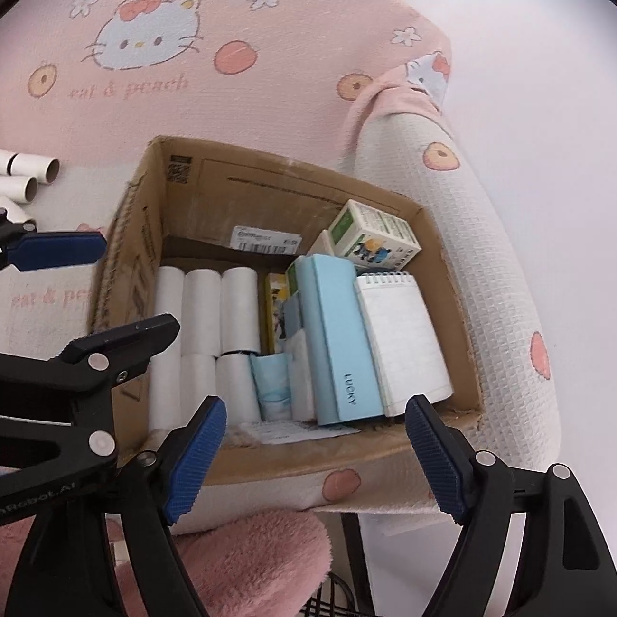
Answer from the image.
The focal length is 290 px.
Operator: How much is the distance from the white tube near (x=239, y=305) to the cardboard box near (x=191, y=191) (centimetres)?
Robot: ~12 cm
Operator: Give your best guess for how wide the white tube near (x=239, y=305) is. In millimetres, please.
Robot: ~38 mm
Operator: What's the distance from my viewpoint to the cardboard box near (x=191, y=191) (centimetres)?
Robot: ~23 cm
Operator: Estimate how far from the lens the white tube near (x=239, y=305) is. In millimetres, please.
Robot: ~286 mm
